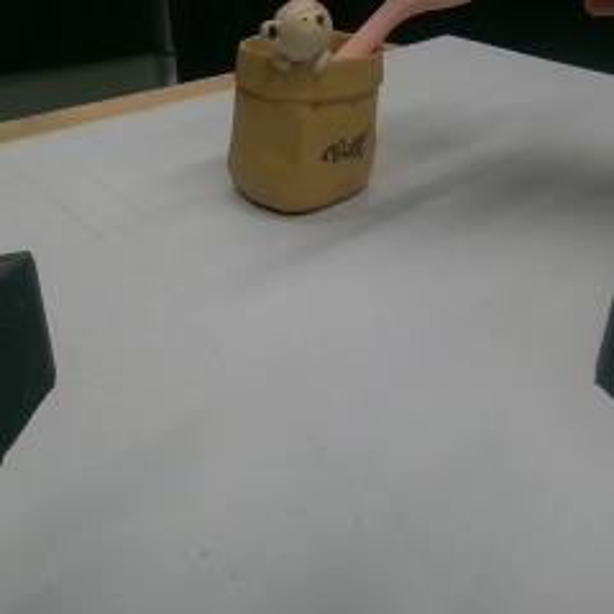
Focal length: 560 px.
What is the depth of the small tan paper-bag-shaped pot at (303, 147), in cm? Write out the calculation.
True span ≈ 7.6 cm
Opposite edges: (233, 120), (375, 135)
Span in the image = sqrt((375 - 233)^2 + (135 - 120)^2) = 143 px
Depth = focal length * true span / span in the image = 560 * 7.6 / 143 = 29.8 cm
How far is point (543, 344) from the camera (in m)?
0.220
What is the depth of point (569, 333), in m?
0.226
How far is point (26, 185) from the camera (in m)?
0.316
